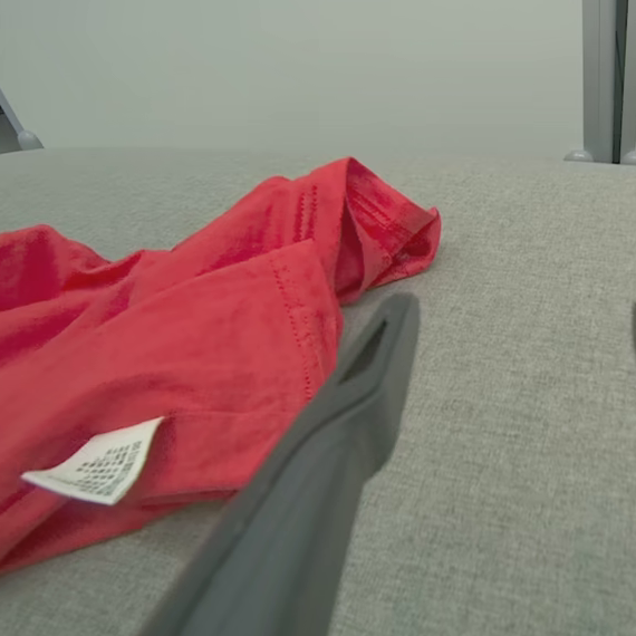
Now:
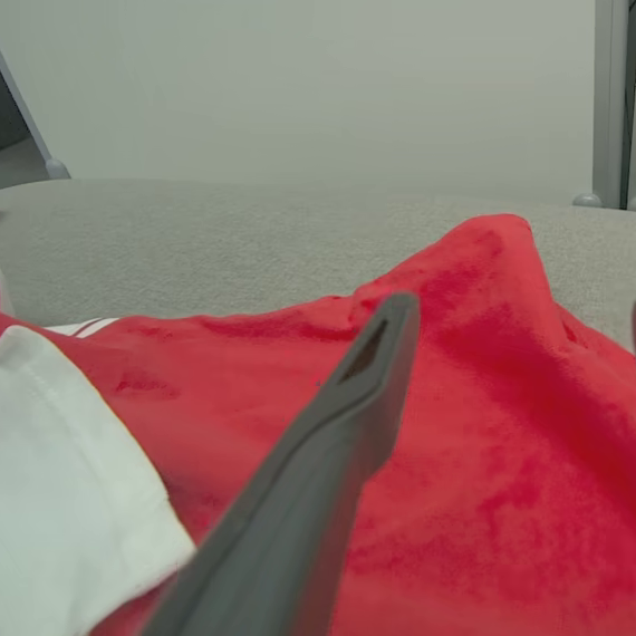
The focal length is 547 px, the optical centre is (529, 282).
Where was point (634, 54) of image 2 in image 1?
[624, 0]
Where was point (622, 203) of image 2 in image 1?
[614, 157]
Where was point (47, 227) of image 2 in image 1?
[7, 199]
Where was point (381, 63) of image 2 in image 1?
[357, 17]
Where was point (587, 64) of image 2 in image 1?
[574, 12]
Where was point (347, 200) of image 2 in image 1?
[322, 161]
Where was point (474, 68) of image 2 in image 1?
[456, 20]
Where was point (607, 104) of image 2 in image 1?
[596, 55]
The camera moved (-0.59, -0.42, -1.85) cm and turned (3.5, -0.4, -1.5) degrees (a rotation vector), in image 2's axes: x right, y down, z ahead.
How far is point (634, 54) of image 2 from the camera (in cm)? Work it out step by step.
Same point in image 1: (624, 0)
Lens distortion: small
Corrected for the turn = (624, 0) rotated by (-3.5, 0.4, 1.5) degrees = (632, 43)
Shift in y = 43 − 54 = -11 px
Pixels from centre = 43 − 282 = -239 px
Depth = (focal length × move down − pixels from centre × move ahead) / shift = (547 × (-0.42) − (-239) × (-1.85)) / (-11) = (-229.74 − 442.15) / (-11) = -671.89 / (-11) = 61.1 cm
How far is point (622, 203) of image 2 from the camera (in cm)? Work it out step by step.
Same point in image 1: (614, 157)
Lens distortion: small
Corrected for the turn = (614, 157) rotated by (-3.5, 0.4, 1.5) degrees = (620, 194)
Shift in y = 194 − 203 = -9 px, too small to triangulate
Depth ≈ 70.4 cm
